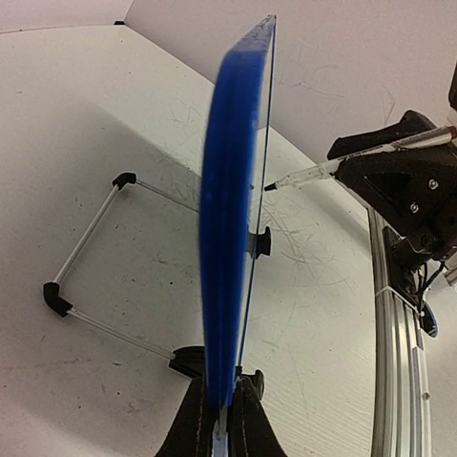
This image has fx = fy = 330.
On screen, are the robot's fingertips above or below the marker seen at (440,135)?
below
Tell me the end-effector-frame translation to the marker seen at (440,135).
right: 13.5 cm; up: 6.4 cm; forward: 11.3 cm
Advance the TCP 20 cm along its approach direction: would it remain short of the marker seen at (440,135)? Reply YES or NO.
NO
